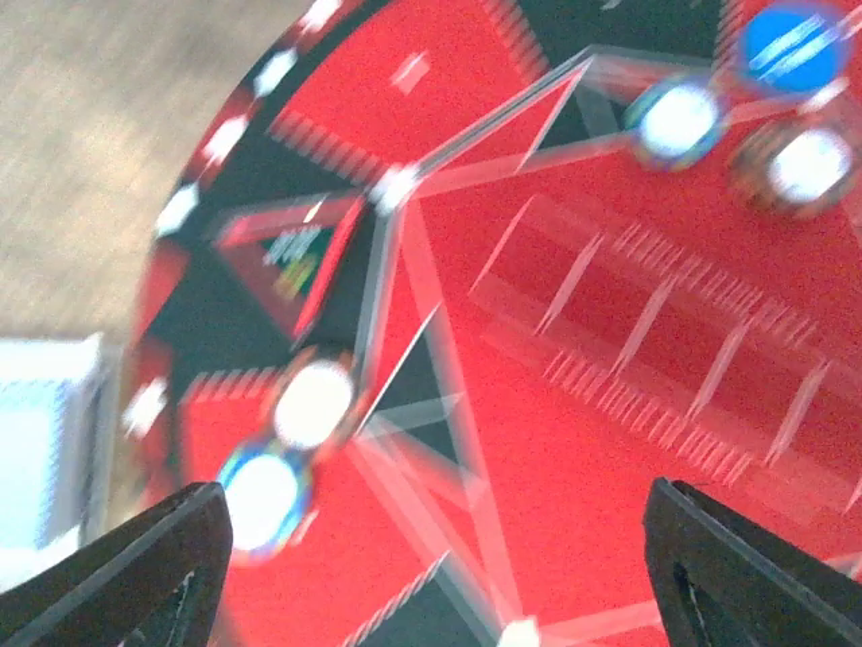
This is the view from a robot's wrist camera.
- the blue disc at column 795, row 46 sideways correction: 17.4 cm right.
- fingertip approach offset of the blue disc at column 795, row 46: 21.7 cm.
